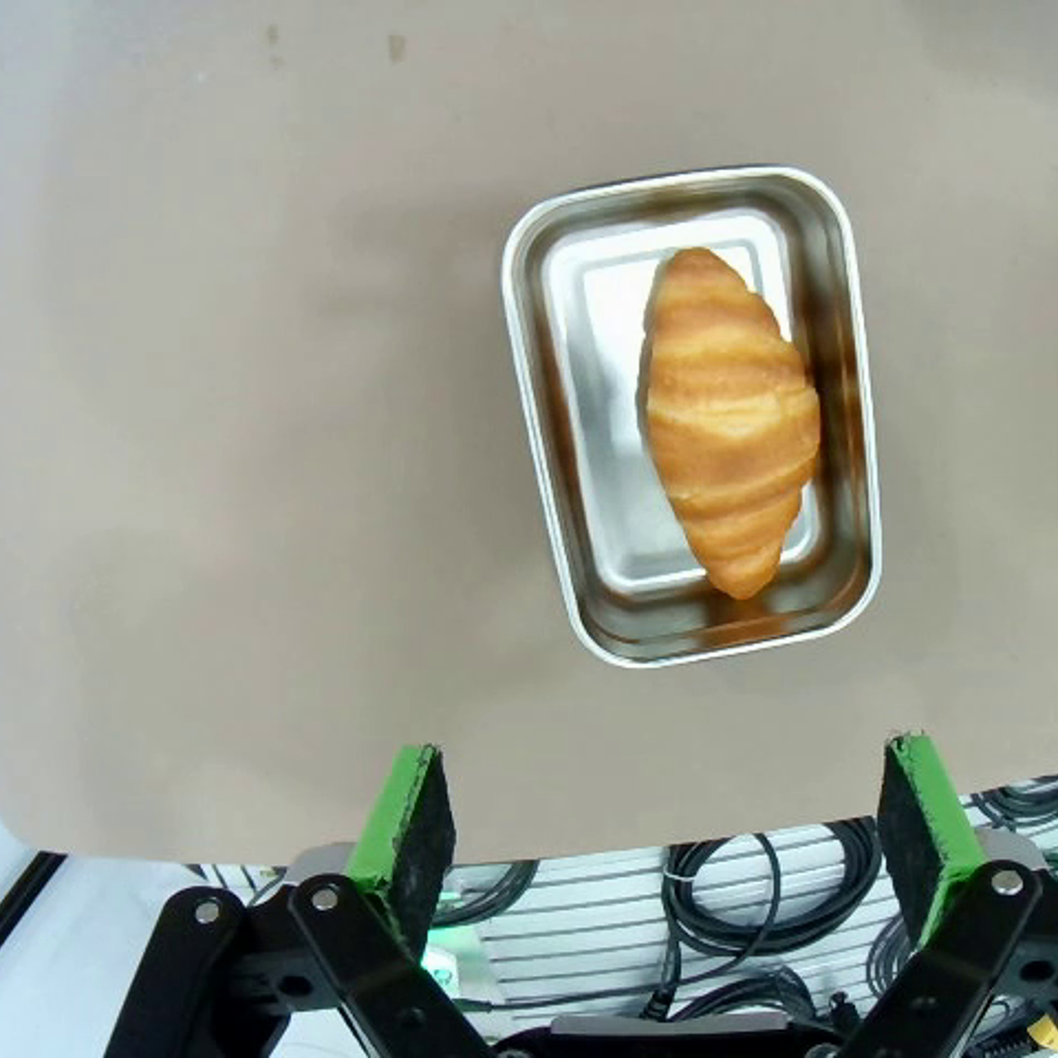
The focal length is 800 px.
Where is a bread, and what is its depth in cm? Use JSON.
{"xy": [730, 397], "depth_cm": 29.3}
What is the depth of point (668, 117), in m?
0.299
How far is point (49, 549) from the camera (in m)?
0.338
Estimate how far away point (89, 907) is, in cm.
102.0
